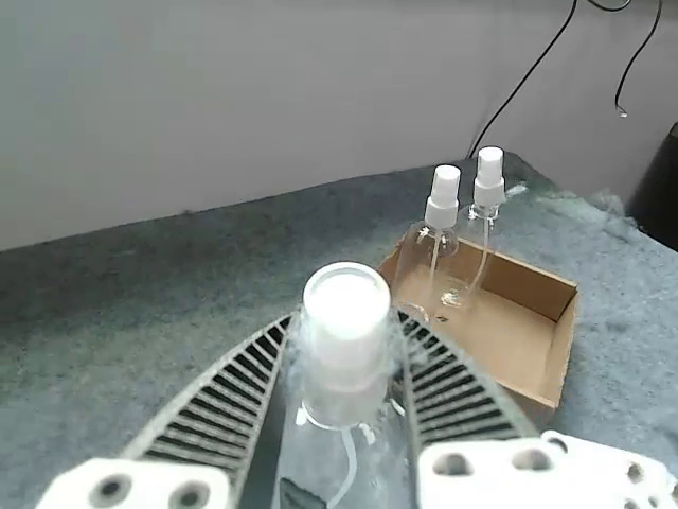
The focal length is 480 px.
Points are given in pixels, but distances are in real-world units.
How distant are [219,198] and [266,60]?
0.486 ft

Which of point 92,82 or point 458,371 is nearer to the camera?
point 458,371

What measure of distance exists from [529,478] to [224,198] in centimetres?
47.9

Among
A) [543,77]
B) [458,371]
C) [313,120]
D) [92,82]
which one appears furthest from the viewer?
[543,77]

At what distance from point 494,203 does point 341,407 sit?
0.295 m

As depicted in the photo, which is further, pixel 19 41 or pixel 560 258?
pixel 560 258

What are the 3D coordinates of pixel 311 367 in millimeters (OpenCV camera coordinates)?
(-7, 27, 115)

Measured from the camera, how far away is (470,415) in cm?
8.8

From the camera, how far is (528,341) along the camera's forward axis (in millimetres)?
413

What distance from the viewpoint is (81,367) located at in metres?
0.342

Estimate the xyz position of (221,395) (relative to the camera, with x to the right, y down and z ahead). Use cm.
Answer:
(-2.4, 2.9, 9.9)

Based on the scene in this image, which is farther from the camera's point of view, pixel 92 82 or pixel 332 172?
pixel 332 172

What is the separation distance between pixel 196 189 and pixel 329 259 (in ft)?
0.508

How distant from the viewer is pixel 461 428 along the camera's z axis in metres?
0.086

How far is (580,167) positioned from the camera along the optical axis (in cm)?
87.0

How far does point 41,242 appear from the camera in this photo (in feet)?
1.418

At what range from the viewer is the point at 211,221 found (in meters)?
0.508

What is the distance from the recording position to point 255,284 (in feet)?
1.427

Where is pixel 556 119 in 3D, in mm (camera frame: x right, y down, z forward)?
(338, -210, 749)

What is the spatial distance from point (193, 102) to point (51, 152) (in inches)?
4.93

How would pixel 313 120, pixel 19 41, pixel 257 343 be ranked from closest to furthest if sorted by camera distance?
pixel 257 343
pixel 19 41
pixel 313 120

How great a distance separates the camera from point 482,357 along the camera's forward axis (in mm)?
392
